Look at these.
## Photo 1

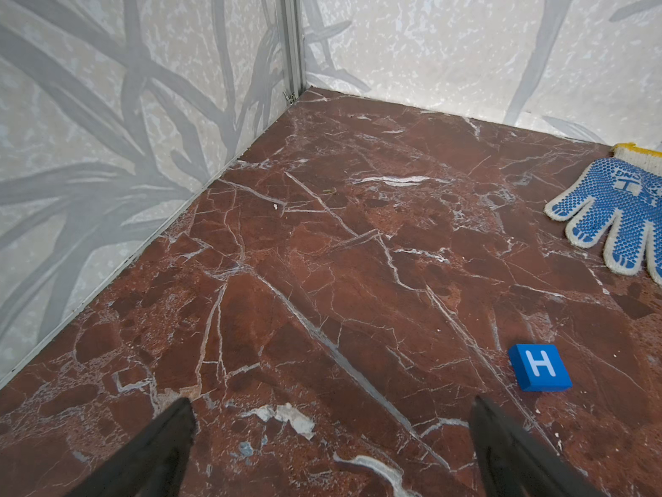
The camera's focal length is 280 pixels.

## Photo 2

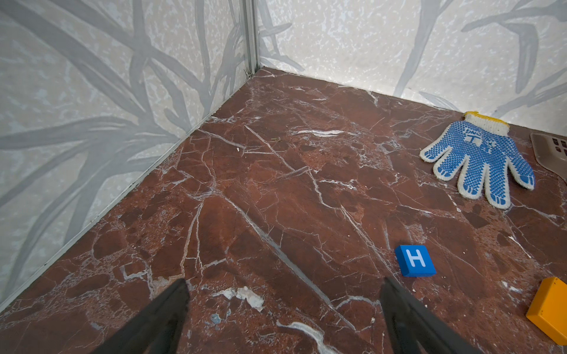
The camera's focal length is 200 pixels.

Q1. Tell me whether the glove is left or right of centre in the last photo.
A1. Right

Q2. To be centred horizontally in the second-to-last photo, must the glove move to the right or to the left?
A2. Left

